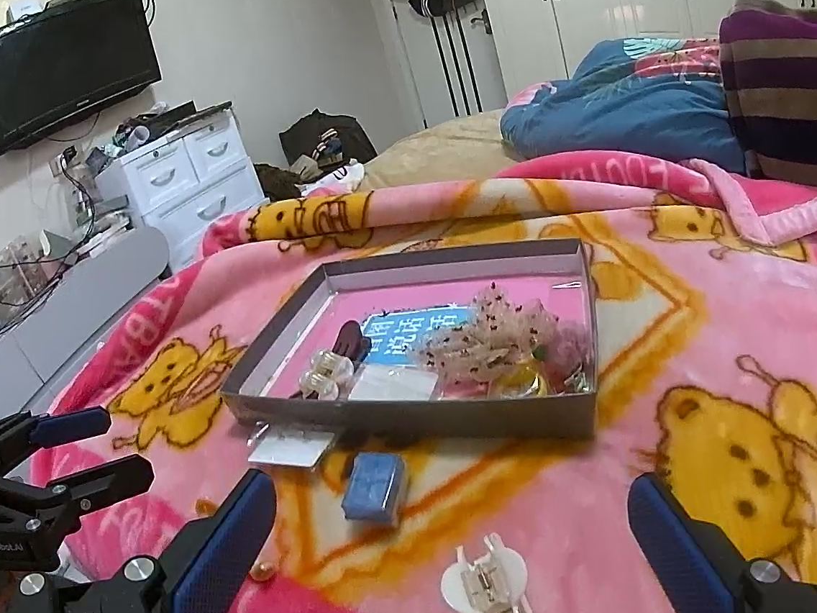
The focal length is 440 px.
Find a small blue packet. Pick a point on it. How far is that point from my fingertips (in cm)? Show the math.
Where the fingertips would meet: pixel (456, 478), depth ~ 12.9 cm
Small blue packet: pixel (377, 490), depth ~ 24.9 cm
Forward = object depth - fingertip depth = 24.9 - 12.9 = 12.0 cm
Right of the fingertips ~ -4.6 cm
Down from the fingertips ~ 4.2 cm
Straight-line distance = sqrt(forward**2 + right**2 + down**2) = sqrt(12.0**2 + (-4.6)**2 + 4.2**2) = 13.5 cm
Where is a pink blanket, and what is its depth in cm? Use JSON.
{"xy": [780, 366], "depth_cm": 27.2}
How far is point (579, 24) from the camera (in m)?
1.928
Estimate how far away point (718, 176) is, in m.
0.460
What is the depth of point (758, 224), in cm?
41.2
